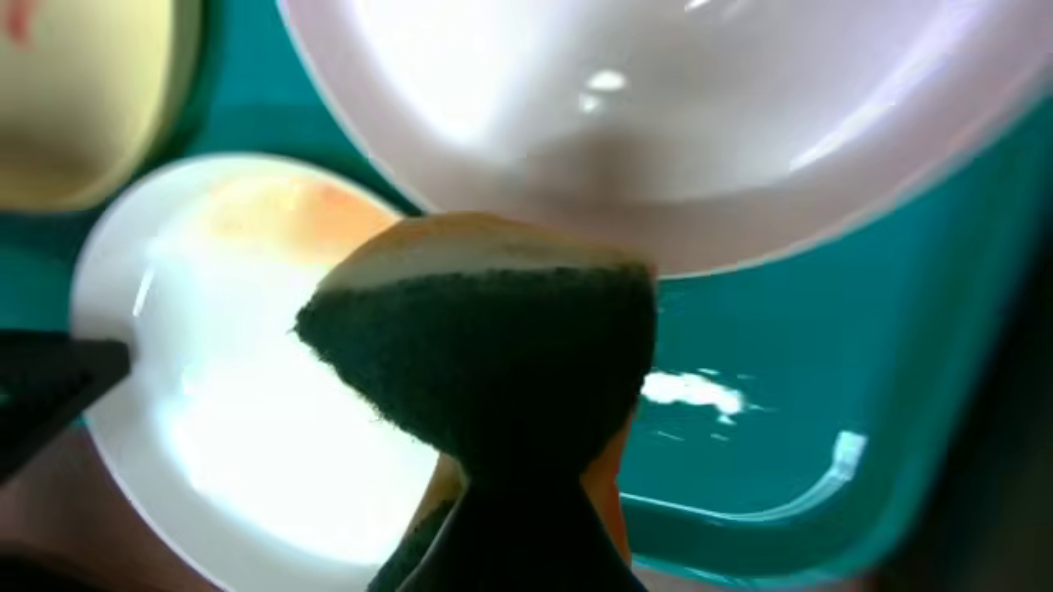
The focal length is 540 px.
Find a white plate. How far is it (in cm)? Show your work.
Location: (700, 130)
Endpoints: (352, 137), (986, 137)
Span in the image = 986 - 352 = 634 px
Actual span: about 16.3 cm
Distance from the camera = focal length * actual span / span in the image = 540 * 16.3 / 634 = 13.9 cm
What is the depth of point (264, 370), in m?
0.219
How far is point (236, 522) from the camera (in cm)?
24.9
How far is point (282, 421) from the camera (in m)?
0.228
